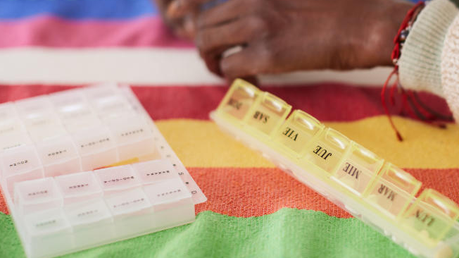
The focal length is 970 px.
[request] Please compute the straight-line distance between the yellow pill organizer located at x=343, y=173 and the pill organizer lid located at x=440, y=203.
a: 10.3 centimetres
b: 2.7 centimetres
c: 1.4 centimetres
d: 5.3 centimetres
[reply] d
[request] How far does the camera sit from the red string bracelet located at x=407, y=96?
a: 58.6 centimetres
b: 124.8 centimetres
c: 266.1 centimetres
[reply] a
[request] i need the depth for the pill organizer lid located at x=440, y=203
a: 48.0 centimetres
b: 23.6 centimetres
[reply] a
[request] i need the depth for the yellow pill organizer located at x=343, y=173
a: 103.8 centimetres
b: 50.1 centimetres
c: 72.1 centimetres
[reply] b
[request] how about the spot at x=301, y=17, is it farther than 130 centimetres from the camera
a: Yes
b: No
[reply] b
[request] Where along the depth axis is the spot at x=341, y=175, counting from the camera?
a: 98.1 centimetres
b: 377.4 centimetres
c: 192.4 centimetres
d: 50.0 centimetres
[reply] d
